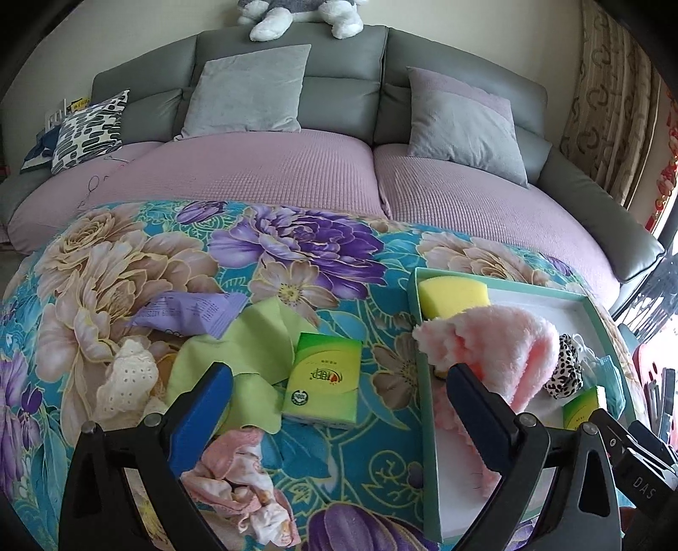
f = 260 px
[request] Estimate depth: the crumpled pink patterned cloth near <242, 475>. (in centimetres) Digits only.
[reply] 10.8
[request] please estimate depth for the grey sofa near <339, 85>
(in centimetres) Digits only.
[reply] 68.5
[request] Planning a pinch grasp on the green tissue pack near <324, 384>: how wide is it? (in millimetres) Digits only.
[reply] 46
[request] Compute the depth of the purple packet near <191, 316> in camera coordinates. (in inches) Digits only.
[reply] 6.7
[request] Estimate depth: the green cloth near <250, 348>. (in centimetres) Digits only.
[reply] 18.3
